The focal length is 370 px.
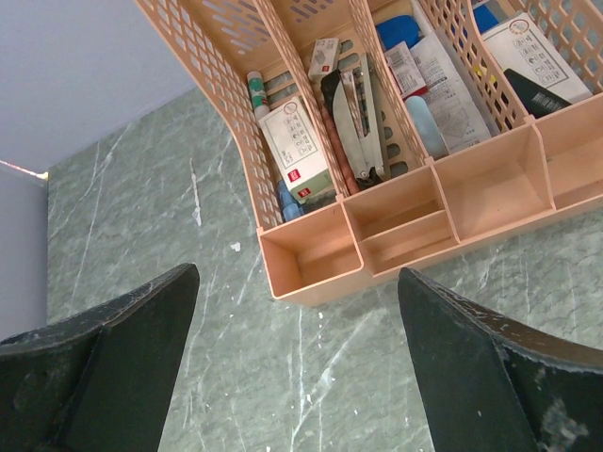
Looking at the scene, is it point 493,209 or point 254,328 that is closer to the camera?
point 493,209

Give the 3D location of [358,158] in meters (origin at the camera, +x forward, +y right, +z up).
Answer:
(0.390, 0.061, 0.074)

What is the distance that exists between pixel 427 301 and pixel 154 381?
8.6 centimetres

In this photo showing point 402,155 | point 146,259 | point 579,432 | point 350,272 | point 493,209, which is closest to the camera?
point 579,432

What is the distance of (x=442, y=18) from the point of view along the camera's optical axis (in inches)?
15.23

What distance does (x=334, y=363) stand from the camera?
0.371 m

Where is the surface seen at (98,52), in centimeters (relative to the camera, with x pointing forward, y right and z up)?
(46.9, -26.0, 22.7)

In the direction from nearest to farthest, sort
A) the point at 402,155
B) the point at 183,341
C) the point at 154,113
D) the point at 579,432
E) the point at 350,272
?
the point at 579,432, the point at 183,341, the point at 350,272, the point at 402,155, the point at 154,113

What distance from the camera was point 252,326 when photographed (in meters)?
0.414

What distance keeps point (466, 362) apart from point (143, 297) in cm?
8.8

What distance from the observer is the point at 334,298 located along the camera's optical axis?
0.380 m

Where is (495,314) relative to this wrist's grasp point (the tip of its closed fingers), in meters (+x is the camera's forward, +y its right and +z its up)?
(-0.052, 0.050, -0.004)

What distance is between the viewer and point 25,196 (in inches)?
24.19

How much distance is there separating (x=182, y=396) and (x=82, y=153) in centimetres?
43.4

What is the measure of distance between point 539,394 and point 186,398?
1.406 ft

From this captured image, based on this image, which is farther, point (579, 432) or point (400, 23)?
point (400, 23)

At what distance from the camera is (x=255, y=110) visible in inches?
18.33

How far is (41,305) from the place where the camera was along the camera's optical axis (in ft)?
1.860

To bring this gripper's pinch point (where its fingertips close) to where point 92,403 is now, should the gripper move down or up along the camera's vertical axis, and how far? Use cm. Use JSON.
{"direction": "down", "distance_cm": 1.7}

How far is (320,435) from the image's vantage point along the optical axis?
356 mm

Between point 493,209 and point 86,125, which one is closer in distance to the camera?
point 493,209

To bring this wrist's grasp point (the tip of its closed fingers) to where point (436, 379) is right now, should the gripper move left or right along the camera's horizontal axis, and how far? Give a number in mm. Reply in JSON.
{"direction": "right", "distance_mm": 39}

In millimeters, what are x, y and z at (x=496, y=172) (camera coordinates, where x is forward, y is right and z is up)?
(339, 181, 52)

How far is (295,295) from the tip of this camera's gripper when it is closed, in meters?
0.175

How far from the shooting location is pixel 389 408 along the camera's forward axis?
341 mm

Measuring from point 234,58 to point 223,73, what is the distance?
60mm

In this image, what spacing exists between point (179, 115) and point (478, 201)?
1.411ft
